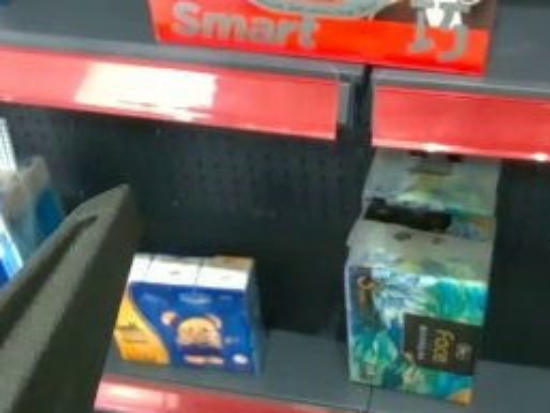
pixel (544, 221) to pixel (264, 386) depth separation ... 11.5 centimeters.
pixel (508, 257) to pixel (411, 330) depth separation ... 21.5 centimeters.
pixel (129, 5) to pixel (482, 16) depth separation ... 12.5 centimeters.
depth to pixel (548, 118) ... 44.1 centimeters.
